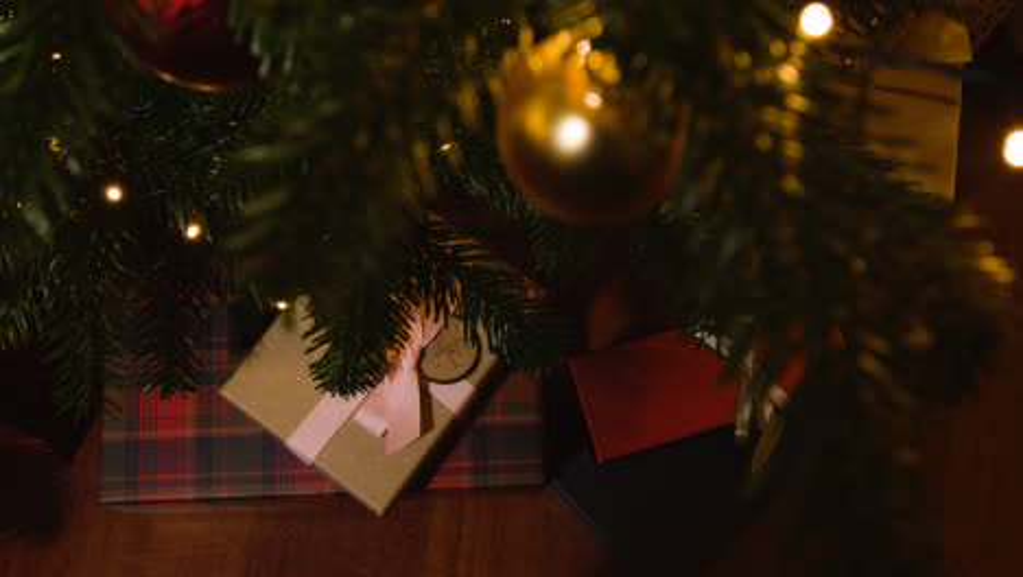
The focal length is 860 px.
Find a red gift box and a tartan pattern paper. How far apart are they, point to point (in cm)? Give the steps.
Red gift box: pixel (654, 392), depth ~ 72.1 cm
Tartan pattern paper: pixel (263, 464), depth ~ 70.0 cm
Offset in the image plane ~ 32.7 cm
Depth offset = 72.1 - 70.0 = 2.1 cm
Distance = sqrt(offset in the image plane**2 + depth offset**2) = sqrt(32.7**2 + 2.1**2) = 32.8 cm
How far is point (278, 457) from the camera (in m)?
0.700
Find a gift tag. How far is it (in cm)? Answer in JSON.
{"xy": [449, 355], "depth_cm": 67.1}
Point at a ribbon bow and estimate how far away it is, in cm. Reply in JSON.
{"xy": [381, 403], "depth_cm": 67.2}
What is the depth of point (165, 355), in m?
0.531
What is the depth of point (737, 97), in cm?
32.6
